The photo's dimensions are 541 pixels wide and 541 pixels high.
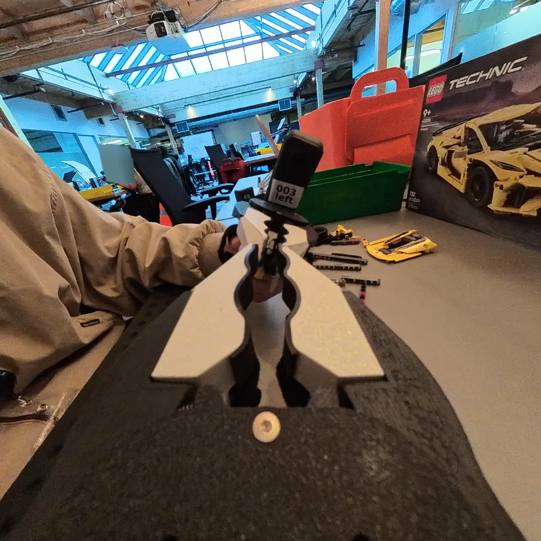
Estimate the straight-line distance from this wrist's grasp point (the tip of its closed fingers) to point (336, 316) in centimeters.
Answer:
8.0

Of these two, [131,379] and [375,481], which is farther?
[131,379]

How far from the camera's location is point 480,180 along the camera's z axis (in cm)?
38.7

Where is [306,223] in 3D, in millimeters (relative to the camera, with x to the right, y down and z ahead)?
(41, -54, 258)

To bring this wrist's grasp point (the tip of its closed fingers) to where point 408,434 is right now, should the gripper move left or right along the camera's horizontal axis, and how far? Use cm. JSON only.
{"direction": "right", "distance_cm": 3.2}

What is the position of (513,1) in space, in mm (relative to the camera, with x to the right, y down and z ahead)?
(3508, -3874, 3273)

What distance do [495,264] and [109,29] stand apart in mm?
5696

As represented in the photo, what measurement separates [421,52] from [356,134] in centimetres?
618.6

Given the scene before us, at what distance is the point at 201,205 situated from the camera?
1.125 m

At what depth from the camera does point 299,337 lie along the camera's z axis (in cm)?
7.5

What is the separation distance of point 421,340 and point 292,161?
0.235 metres

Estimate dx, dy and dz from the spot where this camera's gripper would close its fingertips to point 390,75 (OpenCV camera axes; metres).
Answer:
(0.340, -0.535, 0.488)

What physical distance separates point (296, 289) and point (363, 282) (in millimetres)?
270

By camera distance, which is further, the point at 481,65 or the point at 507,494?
the point at 481,65

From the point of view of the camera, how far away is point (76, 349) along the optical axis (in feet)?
1.080

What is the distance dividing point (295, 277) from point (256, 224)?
0.095 meters

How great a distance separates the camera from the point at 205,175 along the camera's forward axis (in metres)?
4.999

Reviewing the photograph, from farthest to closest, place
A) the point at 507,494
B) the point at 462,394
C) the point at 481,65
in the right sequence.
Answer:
the point at 481,65, the point at 462,394, the point at 507,494

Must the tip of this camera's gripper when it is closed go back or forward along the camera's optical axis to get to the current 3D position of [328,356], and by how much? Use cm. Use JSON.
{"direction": "back", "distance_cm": 8.3}

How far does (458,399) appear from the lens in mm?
182

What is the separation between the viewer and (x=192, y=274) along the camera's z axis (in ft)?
1.173

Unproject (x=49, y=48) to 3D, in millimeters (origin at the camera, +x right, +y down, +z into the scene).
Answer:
(-3547, -3574, 3647)

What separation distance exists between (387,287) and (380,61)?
555.4 cm

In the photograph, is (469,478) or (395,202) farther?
(395,202)

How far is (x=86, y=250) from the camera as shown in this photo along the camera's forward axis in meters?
0.368

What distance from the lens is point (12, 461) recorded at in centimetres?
21.7

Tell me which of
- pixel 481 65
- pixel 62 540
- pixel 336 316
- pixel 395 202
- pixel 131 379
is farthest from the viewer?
pixel 395 202
